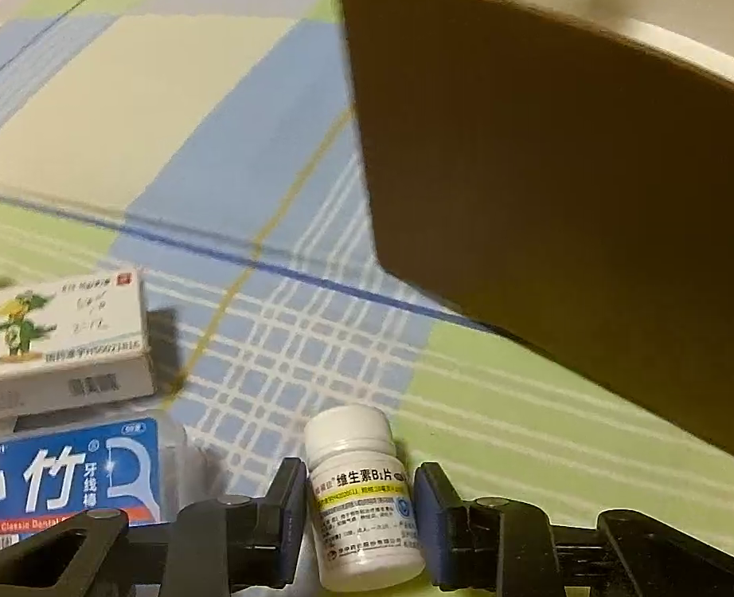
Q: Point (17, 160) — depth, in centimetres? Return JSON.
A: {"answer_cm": 28.9}
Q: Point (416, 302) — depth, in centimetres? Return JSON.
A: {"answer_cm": 21.1}
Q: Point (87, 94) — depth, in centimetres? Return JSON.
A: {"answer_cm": 31.5}
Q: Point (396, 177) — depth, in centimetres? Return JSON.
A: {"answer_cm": 17.1}
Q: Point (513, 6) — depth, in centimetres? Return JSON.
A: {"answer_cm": 10.4}
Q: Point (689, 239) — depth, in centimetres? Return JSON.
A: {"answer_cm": 11.9}
